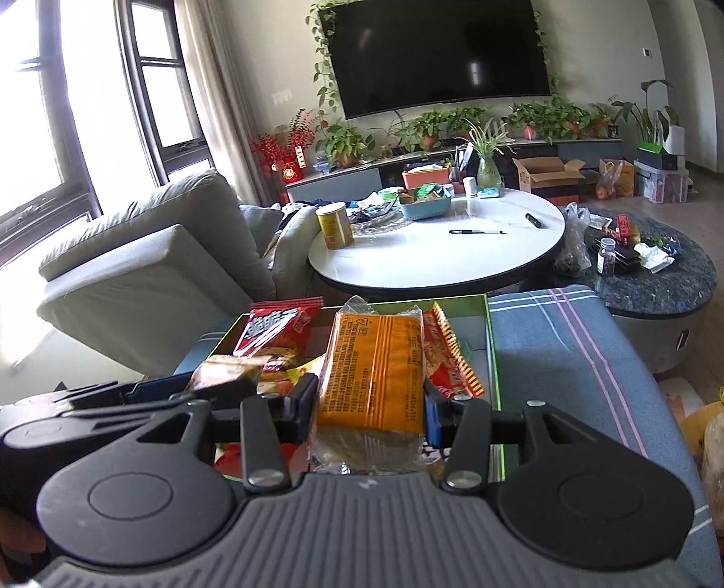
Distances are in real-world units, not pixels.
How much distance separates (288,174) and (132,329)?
1.905 metres

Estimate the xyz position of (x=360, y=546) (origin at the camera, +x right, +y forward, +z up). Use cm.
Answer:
(-0.1, 4.0, -3.6)

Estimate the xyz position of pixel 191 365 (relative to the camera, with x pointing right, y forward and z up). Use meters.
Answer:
(-0.250, 0.429, -0.092)

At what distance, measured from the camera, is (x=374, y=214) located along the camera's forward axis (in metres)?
1.043

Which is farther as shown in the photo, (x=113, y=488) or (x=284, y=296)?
(x=284, y=296)

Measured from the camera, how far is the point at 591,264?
0.705 meters

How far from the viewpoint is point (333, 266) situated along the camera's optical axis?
0.846 m

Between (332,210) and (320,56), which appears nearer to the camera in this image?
(332,210)

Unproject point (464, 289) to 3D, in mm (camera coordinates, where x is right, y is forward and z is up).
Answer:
(196, 648, 24)

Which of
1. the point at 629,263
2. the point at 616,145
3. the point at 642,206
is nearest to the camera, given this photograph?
the point at 629,263

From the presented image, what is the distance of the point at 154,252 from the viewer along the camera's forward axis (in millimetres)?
451

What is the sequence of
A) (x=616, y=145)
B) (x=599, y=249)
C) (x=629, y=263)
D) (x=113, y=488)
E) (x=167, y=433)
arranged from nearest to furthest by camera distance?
(x=113, y=488), (x=167, y=433), (x=629, y=263), (x=599, y=249), (x=616, y=145)

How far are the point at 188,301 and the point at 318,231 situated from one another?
63.8 cm

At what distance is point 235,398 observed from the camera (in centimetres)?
16.1

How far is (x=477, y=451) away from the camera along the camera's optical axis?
66 mm

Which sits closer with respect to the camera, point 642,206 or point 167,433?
point 167,433

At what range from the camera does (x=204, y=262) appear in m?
0.531

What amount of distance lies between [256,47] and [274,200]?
49.52 inches

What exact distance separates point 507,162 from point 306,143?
1.411 m

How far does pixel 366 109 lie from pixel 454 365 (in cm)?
235.8

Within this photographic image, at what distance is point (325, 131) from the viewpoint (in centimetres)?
217.8

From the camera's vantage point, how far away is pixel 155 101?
1475mm

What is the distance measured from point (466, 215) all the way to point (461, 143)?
1.468 meters
